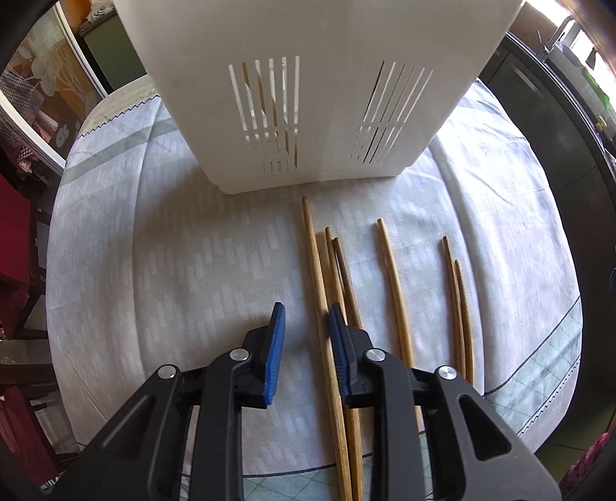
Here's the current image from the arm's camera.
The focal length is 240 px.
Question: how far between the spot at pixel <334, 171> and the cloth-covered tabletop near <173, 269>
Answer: roughly 11.9cm

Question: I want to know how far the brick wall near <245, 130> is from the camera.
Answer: I don't see a brick wall.

